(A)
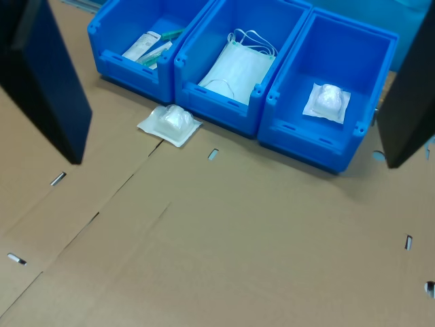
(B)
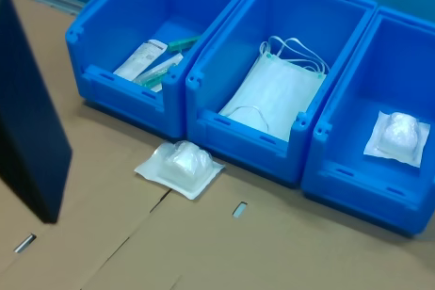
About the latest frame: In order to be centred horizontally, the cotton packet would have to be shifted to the left.
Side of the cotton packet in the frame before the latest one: right.
